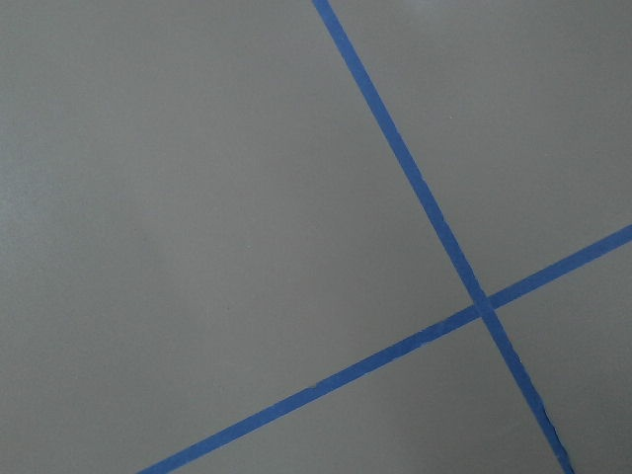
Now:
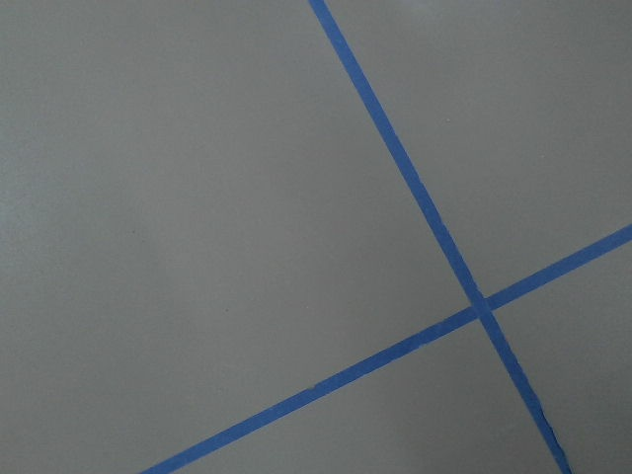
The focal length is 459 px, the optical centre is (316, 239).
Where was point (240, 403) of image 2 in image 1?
[241, 401]
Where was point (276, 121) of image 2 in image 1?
[277, 119]
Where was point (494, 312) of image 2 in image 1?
[496, 311]
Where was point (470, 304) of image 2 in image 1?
[472, 303]
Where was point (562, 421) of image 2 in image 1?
[564, 420]
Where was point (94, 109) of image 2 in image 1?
[95, 106]
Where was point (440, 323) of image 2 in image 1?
[442, 322]
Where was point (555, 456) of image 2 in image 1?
[557, 456]
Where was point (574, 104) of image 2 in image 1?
[577, 101]
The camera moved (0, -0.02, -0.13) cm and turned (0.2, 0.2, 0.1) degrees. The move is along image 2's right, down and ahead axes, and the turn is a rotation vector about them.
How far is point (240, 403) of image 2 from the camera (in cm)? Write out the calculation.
In image 1: (241, 401)
Lens distortion: small
Without the rotation = (241, 401) rotated by (-0.2, -0.2, -0.1) degrees = (240, 403)
Shift in x = 240 - 240 = 0 px, too small to triangulate
Estimated depth ≈ 33.8 cm
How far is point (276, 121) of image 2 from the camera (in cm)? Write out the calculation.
In image 1: (277, 119)
Lens distortion: small
Without the rotation = (277, 119) rotated by (-0.2, -0.2, -0.1) degrees = (275, 121)
Shift in x = 275 - 276 = -1 px, too small to triangulate
Estimated depth ≈ 34.2 cm
